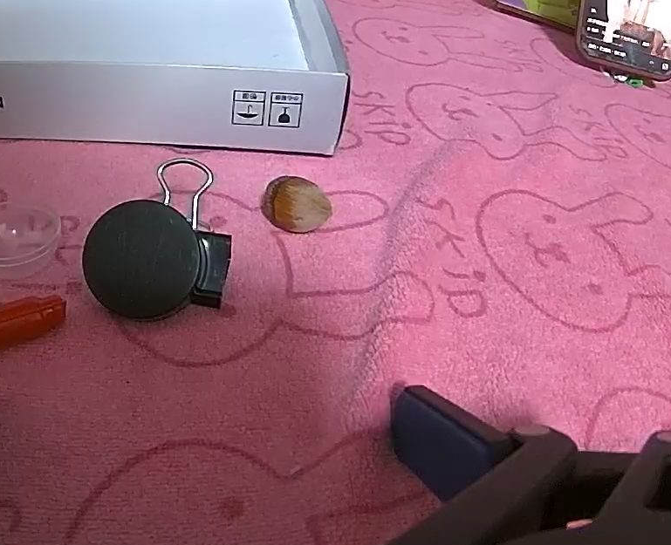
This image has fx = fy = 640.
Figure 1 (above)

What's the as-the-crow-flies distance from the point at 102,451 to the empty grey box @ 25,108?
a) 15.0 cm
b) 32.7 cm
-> a)
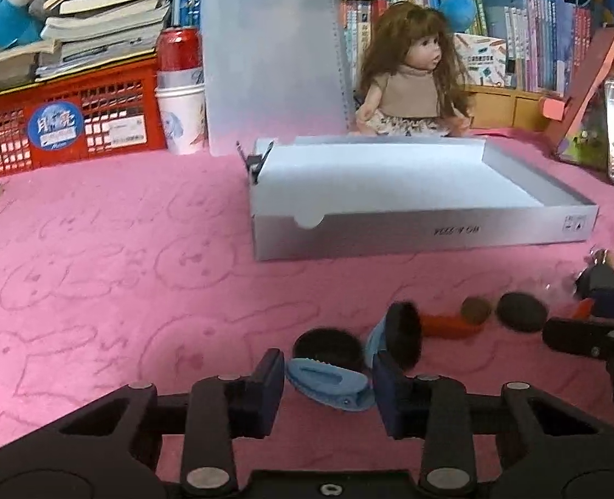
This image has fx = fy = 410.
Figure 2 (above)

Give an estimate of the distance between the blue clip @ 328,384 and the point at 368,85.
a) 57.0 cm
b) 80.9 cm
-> a)
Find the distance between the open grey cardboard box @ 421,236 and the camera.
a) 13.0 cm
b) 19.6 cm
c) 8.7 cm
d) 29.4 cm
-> d)
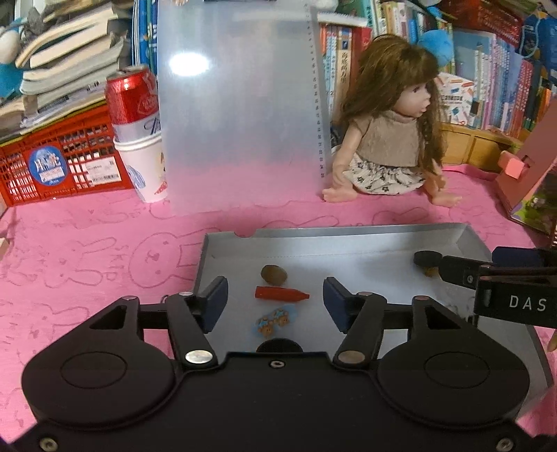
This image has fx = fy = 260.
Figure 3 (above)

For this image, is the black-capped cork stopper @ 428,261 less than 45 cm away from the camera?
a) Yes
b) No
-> a)
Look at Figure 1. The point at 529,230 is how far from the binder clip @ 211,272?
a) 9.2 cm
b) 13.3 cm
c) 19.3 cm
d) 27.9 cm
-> b)
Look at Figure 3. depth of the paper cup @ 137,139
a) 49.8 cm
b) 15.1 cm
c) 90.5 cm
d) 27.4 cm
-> d)
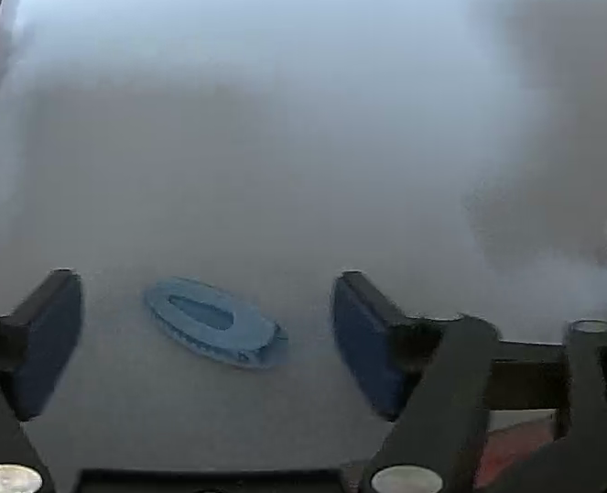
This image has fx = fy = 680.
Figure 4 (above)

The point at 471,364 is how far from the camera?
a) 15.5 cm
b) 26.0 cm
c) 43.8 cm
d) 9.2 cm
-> d)
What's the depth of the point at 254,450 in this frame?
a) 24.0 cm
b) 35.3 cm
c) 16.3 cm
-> c)
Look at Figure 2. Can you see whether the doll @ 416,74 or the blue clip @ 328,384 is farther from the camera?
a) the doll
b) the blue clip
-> a)
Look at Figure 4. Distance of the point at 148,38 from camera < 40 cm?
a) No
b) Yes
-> b)
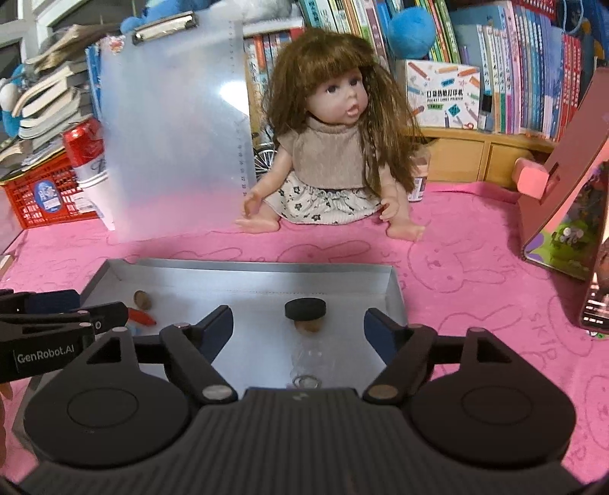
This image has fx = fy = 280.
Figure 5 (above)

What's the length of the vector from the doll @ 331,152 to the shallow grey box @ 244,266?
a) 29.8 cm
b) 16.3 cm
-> b)
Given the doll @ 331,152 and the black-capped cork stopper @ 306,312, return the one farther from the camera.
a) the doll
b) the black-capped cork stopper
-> a)
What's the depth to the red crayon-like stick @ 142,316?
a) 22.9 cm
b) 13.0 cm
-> a)
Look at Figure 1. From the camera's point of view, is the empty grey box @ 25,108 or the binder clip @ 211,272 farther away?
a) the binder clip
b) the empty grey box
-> b)
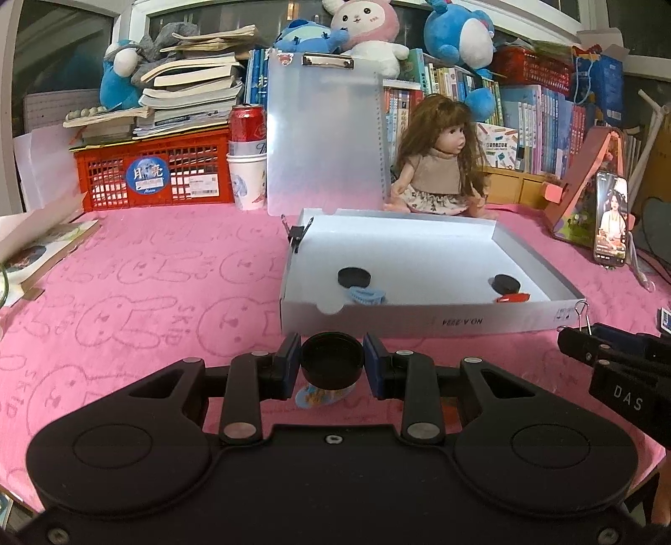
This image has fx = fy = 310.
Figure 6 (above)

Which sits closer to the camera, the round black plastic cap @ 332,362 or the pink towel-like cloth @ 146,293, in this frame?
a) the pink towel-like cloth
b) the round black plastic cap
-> b)
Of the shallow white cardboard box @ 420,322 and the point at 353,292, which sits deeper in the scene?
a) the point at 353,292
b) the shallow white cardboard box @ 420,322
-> a)
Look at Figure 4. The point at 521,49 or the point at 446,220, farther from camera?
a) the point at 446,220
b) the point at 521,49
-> b)
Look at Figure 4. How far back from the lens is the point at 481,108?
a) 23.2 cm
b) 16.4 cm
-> a)
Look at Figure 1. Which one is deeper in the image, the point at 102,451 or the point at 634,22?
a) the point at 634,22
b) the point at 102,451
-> a)
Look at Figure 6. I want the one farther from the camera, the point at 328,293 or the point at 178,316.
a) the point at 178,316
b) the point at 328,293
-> b)
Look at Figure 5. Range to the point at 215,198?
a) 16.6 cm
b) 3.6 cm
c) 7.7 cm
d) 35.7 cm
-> d)
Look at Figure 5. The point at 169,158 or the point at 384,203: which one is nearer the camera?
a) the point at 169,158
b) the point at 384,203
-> b)
